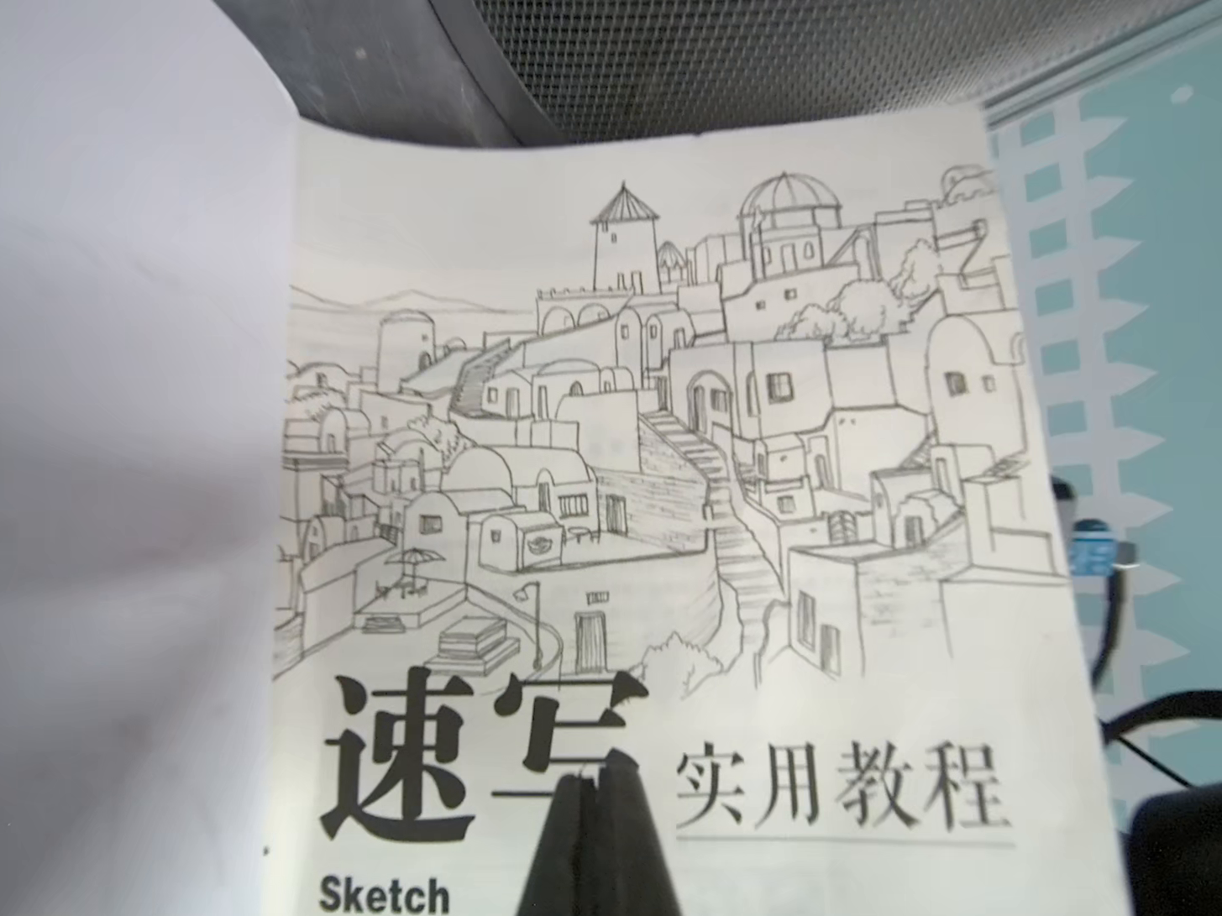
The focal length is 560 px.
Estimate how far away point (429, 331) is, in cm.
15.7
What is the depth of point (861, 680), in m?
0.136
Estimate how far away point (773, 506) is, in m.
0.144
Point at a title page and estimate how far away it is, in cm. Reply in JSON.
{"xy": [647, 435], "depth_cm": 15.1}
